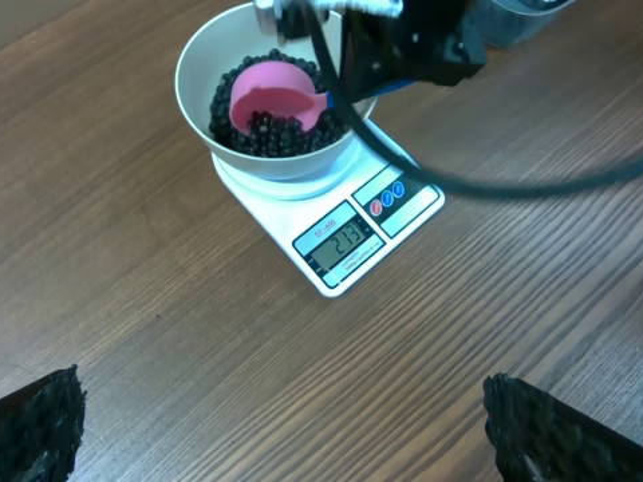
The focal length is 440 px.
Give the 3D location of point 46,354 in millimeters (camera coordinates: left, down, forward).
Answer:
(240, 99, 362)

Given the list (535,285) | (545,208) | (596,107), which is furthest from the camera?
(596,107)

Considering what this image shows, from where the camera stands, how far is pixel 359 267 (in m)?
0.387

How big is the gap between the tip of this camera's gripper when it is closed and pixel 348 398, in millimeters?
287

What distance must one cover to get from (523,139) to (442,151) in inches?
3.41

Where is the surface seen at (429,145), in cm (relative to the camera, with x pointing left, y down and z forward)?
(-11.0, -9.8, 45.4)

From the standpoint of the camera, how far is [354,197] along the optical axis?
1.324 feet

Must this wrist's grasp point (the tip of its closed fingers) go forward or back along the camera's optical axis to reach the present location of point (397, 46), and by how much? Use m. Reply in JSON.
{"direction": "forward", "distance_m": 0.146}

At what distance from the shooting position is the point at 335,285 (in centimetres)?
38.0

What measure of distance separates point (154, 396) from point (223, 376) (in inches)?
2.32

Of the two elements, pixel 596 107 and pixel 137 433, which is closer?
pixel 137 433

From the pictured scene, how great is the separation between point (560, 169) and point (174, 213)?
388 millimetres

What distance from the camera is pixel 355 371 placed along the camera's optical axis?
0.371m

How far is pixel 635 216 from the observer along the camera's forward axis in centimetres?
43.7

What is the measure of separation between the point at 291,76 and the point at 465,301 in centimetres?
24.7

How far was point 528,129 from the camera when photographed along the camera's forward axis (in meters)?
0.467

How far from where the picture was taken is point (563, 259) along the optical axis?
0.417m

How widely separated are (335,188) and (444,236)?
0.113 metres

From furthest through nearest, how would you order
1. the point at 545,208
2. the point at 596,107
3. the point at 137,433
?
the point at 596,107
the point at 545,208
the point at 137,433

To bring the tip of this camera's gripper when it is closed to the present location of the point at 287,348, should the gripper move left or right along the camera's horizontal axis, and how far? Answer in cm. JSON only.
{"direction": "left", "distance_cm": 2.3}

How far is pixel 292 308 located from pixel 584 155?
0.337m

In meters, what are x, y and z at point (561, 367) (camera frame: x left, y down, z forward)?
(-0.206, 0.109, 0.382)

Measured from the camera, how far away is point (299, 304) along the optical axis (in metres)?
0.389

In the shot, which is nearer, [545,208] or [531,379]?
[531,379]

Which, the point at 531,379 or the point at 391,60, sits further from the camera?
the point at 531,379

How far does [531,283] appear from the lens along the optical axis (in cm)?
40.7

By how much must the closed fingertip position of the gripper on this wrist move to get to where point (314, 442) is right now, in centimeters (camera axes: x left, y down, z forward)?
(-0.1, 12.9, 25.5)
